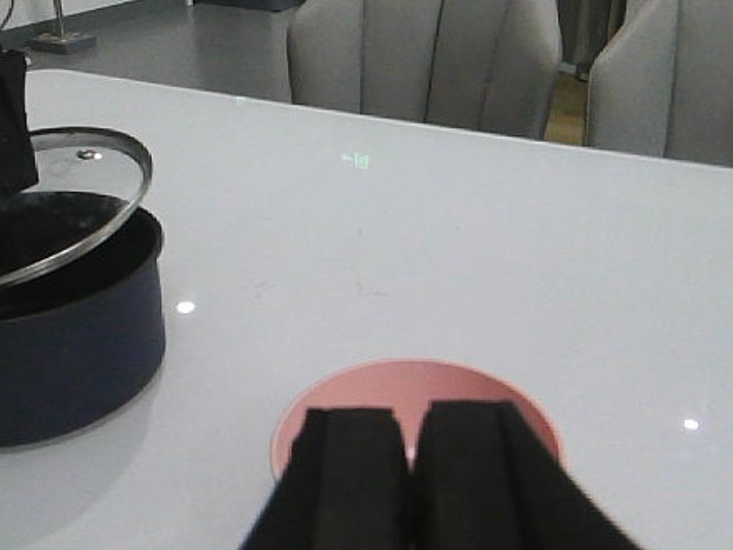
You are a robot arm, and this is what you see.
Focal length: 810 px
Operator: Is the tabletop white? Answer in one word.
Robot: Yes
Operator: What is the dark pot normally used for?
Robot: Cooking food
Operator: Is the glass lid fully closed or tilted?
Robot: The glass lid is tilted, leaving its container partly open.
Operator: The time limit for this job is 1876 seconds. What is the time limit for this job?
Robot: The time limit is 1876 seconds.
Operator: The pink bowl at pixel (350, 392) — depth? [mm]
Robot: 428mm
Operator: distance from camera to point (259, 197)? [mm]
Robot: 770mm
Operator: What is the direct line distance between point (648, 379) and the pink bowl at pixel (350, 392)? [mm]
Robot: 210mm
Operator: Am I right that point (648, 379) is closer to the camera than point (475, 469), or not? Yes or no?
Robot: No
